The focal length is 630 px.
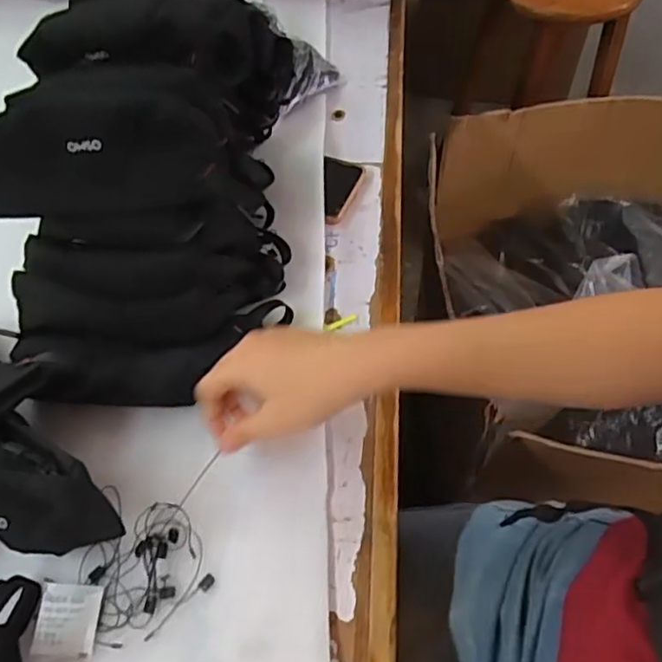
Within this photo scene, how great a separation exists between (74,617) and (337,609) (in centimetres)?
16.8

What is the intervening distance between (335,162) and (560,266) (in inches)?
23.32

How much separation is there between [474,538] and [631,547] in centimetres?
12.9

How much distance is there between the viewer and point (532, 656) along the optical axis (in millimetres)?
406

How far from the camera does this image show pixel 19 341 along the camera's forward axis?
483 mm

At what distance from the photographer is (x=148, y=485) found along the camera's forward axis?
454 mm

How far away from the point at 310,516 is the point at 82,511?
15.5 centimetres

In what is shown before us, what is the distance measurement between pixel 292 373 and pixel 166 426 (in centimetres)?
13.5

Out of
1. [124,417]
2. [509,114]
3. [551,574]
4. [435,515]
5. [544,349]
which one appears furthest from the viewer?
[509,114]

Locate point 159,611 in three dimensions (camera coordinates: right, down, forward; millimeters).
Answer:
(-111, 181, 410)

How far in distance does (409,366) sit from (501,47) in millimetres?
1605

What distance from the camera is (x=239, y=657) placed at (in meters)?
0.390

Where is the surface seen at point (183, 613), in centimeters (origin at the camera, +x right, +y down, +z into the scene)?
(-9.5, 18.1, 40.9)

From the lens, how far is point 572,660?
1.149 feet

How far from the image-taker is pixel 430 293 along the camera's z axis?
0.958 meters

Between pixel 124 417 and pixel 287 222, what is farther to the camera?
pixel 287 222

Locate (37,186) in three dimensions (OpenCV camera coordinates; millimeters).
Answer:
(-228, -112, 479)

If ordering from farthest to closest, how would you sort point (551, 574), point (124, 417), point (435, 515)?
point (435, 515)
point (124, 417)
point (551, 574)

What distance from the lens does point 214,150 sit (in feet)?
1.570

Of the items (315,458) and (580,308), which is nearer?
(580,308)

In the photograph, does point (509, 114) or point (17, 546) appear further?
point (509, 114)

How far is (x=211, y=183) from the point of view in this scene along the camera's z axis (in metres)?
0.480

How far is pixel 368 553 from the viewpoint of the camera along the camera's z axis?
433mm
